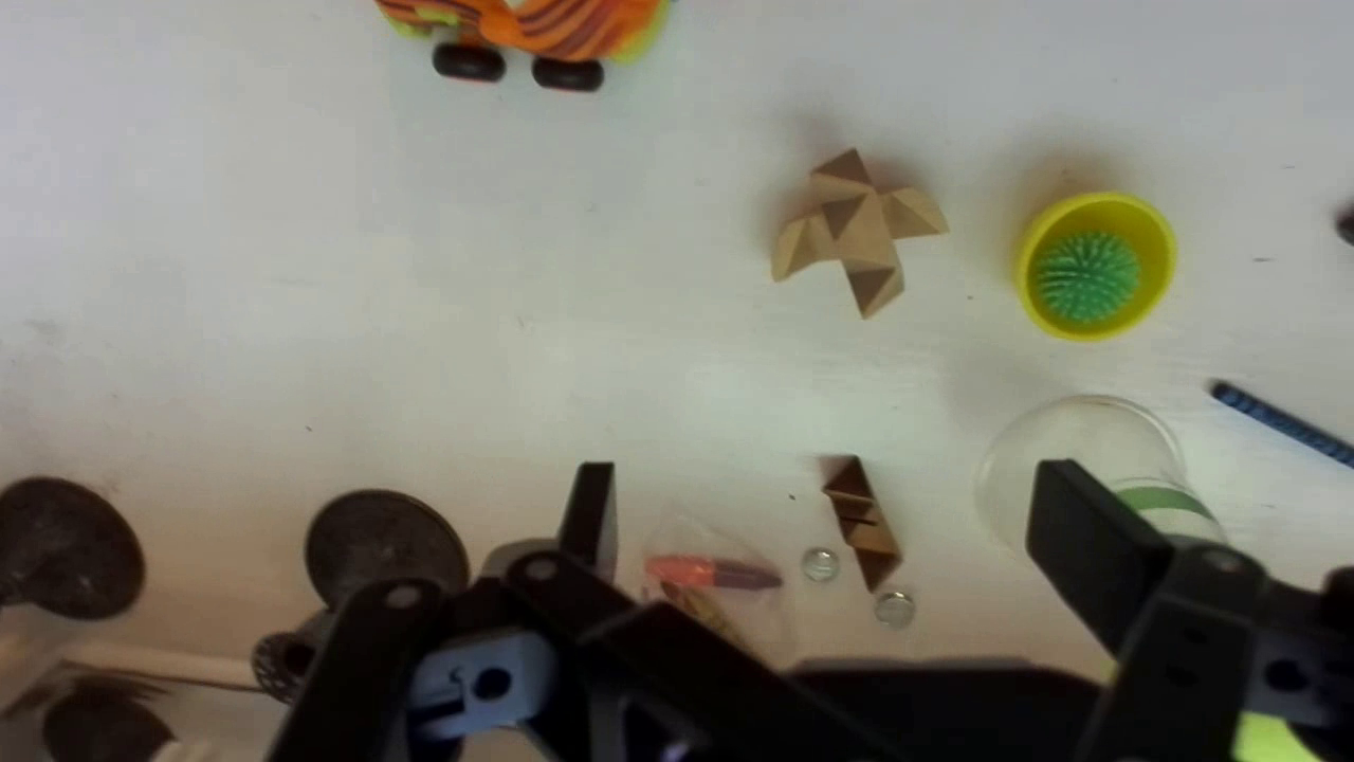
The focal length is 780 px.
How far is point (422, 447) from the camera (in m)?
0.42
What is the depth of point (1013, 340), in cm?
35.7
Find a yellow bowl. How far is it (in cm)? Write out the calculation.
Location: (1150, 257)
Edge pixels: (1095, 193), (1095, 340)
Size in pixels = 340 - 193 = 147 px
Physical size ~ 6.0 cm
Depth = focal length * physical size / size in pixels = 780 * 6.0 / 147 = 31.8 cm
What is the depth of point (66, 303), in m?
0.42
